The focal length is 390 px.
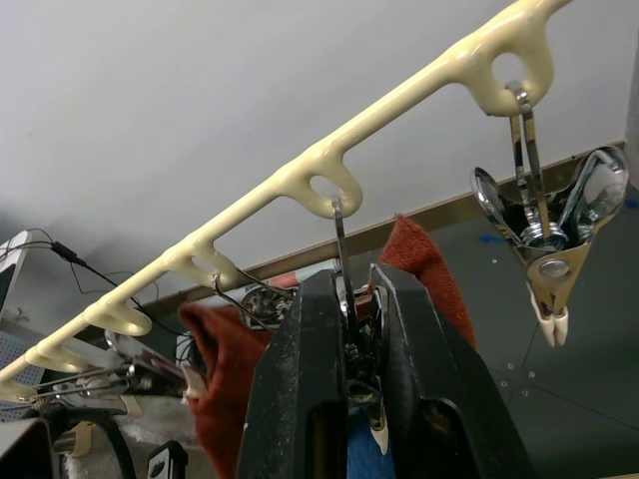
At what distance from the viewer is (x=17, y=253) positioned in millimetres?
899

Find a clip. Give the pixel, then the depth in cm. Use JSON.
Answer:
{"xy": [354, 349], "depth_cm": 8.6}

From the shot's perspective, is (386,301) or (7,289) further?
(7,289)

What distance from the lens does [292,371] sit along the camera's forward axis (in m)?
0.064

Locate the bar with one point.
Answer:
(301, 170)

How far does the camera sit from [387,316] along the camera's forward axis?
8.0 cm

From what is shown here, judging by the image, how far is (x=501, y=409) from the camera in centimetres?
6.2

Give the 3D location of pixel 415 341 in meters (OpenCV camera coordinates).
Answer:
(0.017, 0.019, 0.069)

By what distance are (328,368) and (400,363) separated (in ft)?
0.047

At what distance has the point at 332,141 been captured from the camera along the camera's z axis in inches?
4.58

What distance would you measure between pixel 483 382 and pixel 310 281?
4.0 cm

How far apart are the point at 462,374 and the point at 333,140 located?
0.249 feet

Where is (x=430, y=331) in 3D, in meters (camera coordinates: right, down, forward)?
(0.020, 0.017, 0.071)

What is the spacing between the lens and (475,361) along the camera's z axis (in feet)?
0.222

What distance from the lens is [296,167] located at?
119mm

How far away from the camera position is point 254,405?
6.2 centimetres
